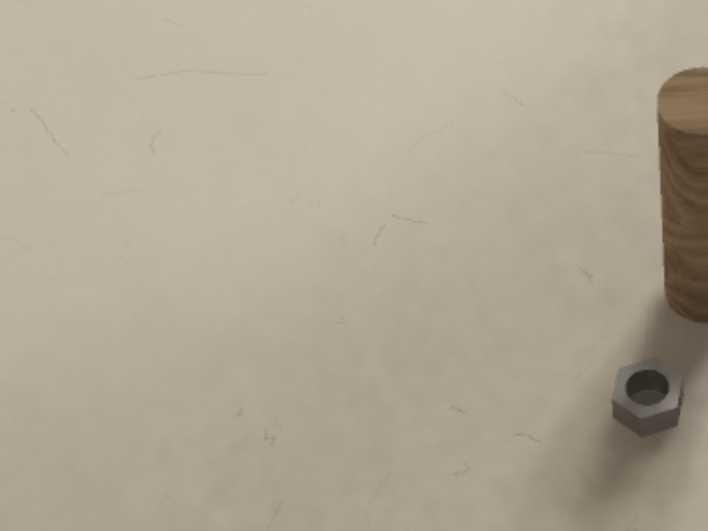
What distance is there between the cylinder at (705, 191) and the nut at (647, 380)? Answer: 6.5 cm
In this picture, how far from the camera is the nut at (647, 380)? Answer: 66.0 cm
I'd like the distance from the camera to the cylinder at (705, 191). Answer: 62.7 cm
